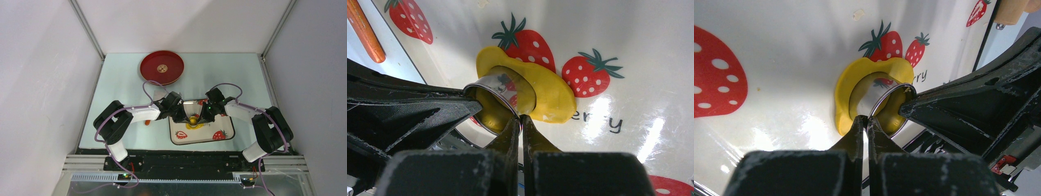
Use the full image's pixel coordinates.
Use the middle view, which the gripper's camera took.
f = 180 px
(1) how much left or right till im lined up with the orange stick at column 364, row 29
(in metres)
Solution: 0.222 m to the left
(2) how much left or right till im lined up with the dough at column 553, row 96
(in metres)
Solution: 0.026 m to the right
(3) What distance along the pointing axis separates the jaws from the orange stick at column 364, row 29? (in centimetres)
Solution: about 15.0 cm
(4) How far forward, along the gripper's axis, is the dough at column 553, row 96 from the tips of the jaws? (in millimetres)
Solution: about 9 mm
